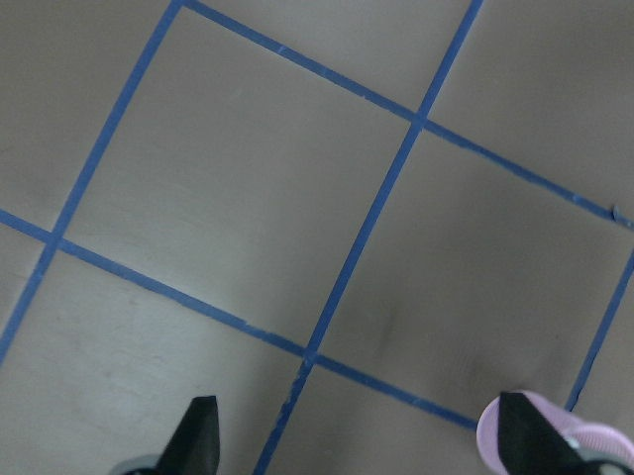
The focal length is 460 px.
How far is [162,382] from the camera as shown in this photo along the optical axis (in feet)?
1.256

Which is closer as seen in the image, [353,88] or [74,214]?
[74,214]

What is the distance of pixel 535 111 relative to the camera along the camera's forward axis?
43.2 centimetres

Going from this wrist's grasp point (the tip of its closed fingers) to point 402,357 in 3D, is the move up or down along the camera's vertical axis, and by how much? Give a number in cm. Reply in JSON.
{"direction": "down", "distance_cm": 4.7}

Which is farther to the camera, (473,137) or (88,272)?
(473,137)

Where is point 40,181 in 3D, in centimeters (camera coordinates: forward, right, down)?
(38.3, -23.4, -4.8)

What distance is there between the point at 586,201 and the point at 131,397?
1.453ft

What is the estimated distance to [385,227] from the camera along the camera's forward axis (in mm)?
410

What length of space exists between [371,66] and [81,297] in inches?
12.68

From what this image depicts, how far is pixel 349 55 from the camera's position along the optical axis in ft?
1.370

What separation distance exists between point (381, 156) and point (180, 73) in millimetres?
191

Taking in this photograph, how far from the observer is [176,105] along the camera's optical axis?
399mm

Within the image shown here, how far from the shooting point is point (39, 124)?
38.6 centimetres

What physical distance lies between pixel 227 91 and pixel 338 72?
10.1cm

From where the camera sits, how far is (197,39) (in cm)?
40.4

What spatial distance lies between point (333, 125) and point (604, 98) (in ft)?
0.870

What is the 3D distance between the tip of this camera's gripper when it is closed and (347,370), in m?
0.246

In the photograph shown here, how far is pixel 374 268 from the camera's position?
1.335 feet

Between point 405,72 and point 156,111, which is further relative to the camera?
point 405,72

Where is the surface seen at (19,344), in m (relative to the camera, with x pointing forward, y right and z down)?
(0.373, -0.245, 0.086)

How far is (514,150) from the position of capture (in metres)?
0.427

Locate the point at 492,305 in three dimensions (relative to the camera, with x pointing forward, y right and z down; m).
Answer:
(0.416, 0.157, 0.060)

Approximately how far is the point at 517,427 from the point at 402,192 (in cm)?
30.0

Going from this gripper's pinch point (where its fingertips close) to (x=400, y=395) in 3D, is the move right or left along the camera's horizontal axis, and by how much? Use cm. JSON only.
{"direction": "right", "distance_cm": 5.8}

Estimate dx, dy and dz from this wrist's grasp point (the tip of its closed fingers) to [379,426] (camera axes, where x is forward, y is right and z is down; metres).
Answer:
(0.239, 0.040, 0.105)
